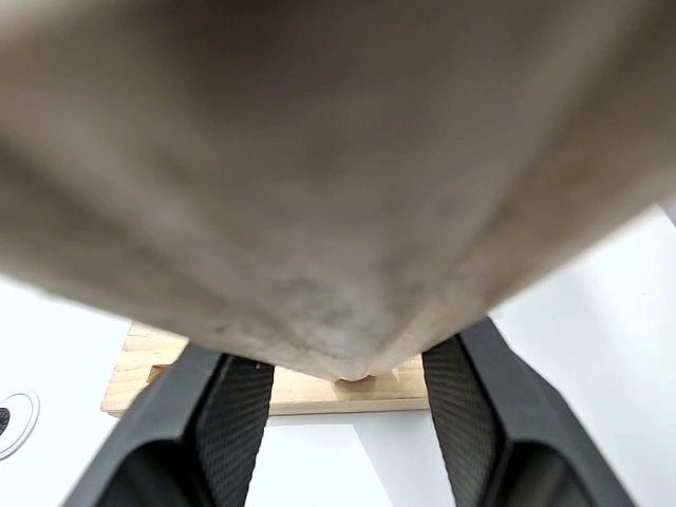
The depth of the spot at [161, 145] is 3.4 centimetres.
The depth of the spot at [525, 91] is 3.0 centimetres.
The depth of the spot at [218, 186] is 3.7 centimetres.
